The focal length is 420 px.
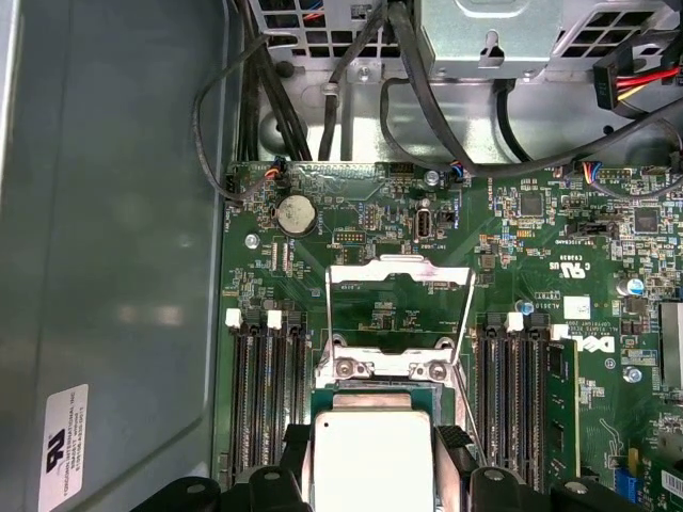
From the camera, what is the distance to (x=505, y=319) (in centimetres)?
20.6

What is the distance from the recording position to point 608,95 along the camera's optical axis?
0.19 meters

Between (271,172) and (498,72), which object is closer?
(498,72)

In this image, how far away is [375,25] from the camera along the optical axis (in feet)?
0.66

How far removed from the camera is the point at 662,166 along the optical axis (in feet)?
0.71

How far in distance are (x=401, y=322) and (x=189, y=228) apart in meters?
0.11

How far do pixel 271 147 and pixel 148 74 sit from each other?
0.332 ft

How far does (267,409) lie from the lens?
215 mm

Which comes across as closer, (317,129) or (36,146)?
(36,146)

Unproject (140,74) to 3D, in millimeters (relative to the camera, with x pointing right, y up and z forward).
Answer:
(-69, 64, 143)

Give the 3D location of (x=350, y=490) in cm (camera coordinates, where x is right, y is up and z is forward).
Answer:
(0.3, -7.7, 14.1)

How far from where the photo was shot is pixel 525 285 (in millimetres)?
216

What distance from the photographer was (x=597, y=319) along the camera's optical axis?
0.21 meters

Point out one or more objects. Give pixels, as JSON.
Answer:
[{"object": "cpu cover", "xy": [400, 273]}]

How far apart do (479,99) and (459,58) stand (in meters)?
0.10

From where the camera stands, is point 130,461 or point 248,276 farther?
point 248,276

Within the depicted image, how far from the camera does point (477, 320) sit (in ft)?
0.71

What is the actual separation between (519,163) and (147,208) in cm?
17.5
